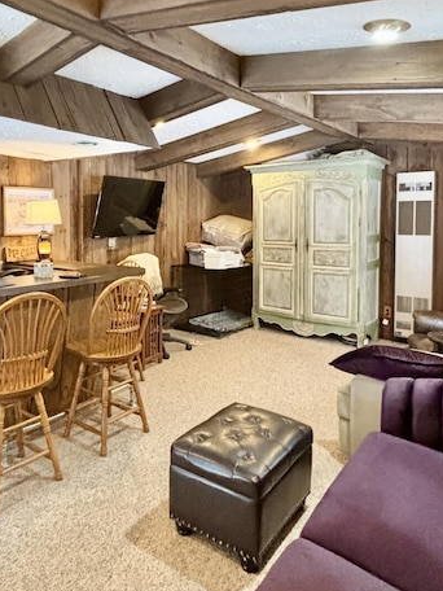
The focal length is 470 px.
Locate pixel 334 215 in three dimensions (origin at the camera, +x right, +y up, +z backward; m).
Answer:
(1.22, 0.91, -5.36)

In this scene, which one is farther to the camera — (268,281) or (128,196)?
(268,281)

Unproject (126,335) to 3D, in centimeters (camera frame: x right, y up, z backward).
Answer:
(-65, -25, -314)

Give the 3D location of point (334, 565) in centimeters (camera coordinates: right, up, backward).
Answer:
(31, -77, -154)

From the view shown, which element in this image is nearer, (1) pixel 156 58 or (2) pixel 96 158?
(1) pixel 156 58

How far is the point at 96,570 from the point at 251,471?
0.78m

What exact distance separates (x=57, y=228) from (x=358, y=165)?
3.23m

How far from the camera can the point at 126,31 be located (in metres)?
1.77

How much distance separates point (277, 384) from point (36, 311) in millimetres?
2446

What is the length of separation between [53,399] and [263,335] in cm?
309

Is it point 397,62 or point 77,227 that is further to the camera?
point 77,227

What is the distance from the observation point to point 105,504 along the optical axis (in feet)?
8.23

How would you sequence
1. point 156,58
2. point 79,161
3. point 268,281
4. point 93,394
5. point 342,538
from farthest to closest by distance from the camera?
point 268,281
point 79,161
point 93,394
point 156,58
point 342,538

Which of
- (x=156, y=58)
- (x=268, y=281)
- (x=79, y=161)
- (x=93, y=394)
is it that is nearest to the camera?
(x=156, y=58)

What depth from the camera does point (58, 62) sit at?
7.00 feet

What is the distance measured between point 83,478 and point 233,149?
420 cm

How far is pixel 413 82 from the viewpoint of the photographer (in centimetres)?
252

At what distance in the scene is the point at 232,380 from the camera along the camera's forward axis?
4345 mm

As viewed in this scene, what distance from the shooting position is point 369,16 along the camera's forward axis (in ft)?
6.66

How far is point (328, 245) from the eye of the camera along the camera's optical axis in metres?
5.46

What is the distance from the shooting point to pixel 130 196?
478cm

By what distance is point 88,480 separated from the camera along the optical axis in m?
2.71

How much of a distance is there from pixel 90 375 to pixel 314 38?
9.09 feet
